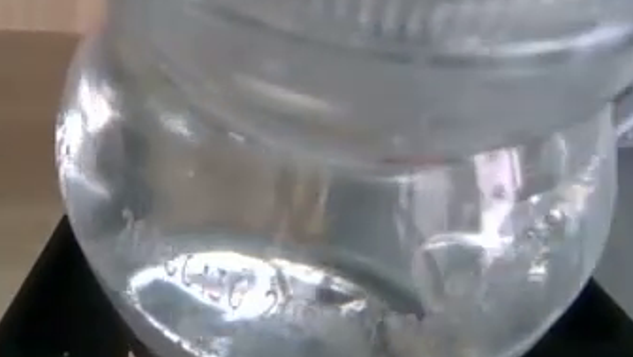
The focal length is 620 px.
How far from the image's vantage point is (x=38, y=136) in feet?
1.79

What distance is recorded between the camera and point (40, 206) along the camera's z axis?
0.52 metres

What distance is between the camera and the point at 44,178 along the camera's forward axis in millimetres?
532

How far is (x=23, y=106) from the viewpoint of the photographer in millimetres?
553

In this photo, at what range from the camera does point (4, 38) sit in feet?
1.88

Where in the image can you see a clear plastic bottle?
(337,212)
